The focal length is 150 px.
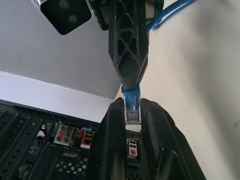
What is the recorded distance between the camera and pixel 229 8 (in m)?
0.179

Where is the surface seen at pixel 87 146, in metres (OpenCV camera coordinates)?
(-0.055, 0.093, 0.246)

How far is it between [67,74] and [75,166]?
1.902 ft

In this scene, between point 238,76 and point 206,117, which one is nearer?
point 238,76

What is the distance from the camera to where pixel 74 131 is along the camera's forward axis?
26.0cm

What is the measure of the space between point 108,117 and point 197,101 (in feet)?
0.533

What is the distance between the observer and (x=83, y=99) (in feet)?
2.612

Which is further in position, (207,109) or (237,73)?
(207,109)

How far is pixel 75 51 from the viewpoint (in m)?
0.621

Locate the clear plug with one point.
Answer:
(132, 111)

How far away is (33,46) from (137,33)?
67.2 cm

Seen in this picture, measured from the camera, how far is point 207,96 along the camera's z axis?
17.8cm

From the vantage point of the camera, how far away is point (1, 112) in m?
0.248

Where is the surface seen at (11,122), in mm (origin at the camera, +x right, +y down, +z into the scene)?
(-179, 52, 242)

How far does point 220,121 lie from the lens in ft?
0.500

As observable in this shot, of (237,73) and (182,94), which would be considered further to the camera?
(182,94)

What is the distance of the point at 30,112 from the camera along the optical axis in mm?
260
